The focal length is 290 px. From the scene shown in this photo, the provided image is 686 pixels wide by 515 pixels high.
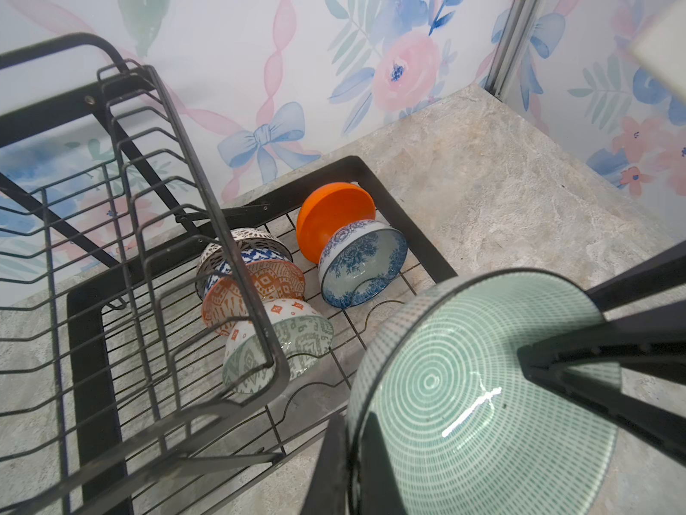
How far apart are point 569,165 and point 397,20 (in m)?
0.35

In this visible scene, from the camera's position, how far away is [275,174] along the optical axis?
51.9 cm

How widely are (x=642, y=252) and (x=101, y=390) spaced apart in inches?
27.85

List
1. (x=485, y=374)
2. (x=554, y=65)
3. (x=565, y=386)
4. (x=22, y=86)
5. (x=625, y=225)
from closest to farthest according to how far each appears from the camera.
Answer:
1. (x=565, y=386)
2. (x=485, y=374)
3. (x=22, y=86)
4. (x=625, y=225)
5. (x=554, y=65)

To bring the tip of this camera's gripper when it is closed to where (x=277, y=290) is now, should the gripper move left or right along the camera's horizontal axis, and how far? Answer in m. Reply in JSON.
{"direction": "left", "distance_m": 0.082}

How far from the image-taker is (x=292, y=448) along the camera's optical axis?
1.036ft

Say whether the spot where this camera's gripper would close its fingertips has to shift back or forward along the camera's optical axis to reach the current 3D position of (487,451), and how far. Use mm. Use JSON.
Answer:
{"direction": "forward", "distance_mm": 36}

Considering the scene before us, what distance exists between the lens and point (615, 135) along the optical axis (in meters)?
0.48

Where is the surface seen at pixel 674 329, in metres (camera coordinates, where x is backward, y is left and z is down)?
(-0.081, -0.098, 0.020)

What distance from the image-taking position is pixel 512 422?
0.13 m

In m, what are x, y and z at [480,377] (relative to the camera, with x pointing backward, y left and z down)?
(-0.136, -0.067, 0.054)

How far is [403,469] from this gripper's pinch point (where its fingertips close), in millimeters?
49

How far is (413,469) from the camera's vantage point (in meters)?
0.12

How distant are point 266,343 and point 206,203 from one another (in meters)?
0.09

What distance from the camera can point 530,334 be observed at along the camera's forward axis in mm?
125

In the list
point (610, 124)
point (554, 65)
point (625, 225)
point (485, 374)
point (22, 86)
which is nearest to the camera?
point (485, 374)

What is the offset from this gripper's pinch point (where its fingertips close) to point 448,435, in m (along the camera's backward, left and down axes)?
(-0.039, -0.047, 0.027)

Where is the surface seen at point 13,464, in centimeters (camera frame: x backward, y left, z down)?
(-32.7, 36.7, 21.5)

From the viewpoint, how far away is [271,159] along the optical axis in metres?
0.49

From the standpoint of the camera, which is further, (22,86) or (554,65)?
(554,65)

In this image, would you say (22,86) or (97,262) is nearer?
(22,86)

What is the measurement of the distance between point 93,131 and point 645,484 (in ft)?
2.29

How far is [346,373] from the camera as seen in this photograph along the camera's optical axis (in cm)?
34.7

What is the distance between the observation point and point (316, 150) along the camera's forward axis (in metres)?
0.52

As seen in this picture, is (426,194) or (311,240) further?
(426,194)

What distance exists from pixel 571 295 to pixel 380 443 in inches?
3.57

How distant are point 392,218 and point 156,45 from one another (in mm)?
331
